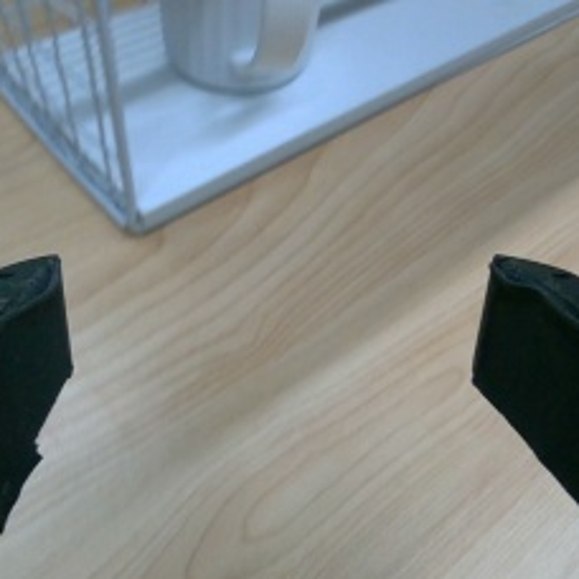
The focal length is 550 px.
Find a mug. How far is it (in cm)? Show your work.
Location: (239, 41)
Edge pixels: (166, 46), (311, 46)
Apparent size = 311 - 166 = 145 px
Actual size: about 7.5 cm
Distance = focal length * actual size / apparent size = 550 * 7.5 / 145 = 28.4 cm
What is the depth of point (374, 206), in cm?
26.2
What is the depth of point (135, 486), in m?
0.183
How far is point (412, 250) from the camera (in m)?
0.248
